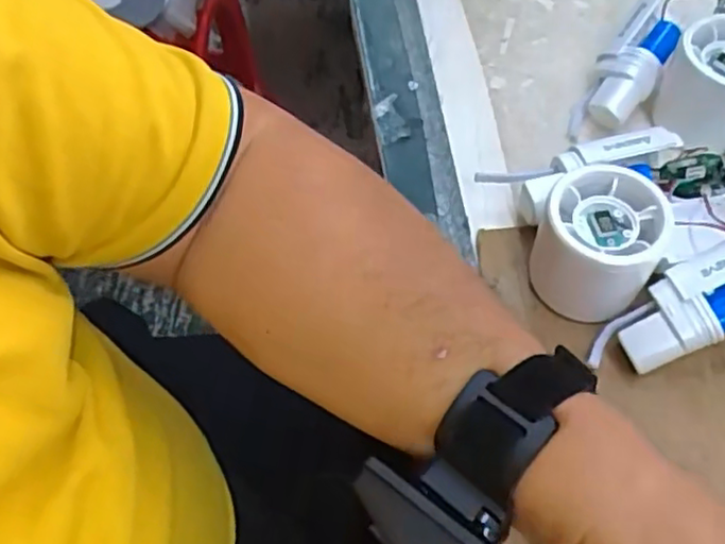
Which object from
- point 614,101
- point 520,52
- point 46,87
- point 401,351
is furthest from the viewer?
point 520,52

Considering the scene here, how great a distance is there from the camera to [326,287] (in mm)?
285

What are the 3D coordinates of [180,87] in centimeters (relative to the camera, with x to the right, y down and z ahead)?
(-7.5, -7.6, 30.2)

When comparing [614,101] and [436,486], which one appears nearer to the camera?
[436,486]

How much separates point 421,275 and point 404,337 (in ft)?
0.080

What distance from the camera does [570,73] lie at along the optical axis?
44.5 cm

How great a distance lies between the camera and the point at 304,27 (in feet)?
4.968

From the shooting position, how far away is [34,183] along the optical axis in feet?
0.839

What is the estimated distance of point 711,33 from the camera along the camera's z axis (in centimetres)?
39.0

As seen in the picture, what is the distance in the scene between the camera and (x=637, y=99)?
1.338ft

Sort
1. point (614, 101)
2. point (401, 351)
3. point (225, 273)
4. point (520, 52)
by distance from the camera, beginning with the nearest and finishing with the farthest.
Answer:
1. point (401, 351)
2. point (225, 273)
3. point (614, 101)
4. point (520, 52)

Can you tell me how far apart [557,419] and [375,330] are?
76 millimetres

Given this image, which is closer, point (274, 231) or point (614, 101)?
point (274, 231)

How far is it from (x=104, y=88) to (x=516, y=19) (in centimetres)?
31.4

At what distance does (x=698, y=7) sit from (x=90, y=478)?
423 mm

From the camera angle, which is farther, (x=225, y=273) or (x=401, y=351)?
(x=225, y=273)

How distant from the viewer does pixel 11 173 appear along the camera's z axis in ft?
0.817

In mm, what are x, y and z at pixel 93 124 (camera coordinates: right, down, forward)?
(-95, -52, 262)

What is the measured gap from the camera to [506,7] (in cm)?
48.6

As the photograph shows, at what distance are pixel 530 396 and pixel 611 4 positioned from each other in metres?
0.343

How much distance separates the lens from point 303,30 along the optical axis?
152.0cm

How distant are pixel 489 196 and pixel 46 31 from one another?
23.6 cm

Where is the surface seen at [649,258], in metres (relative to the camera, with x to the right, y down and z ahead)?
(0.127, -0.006, 0.311)
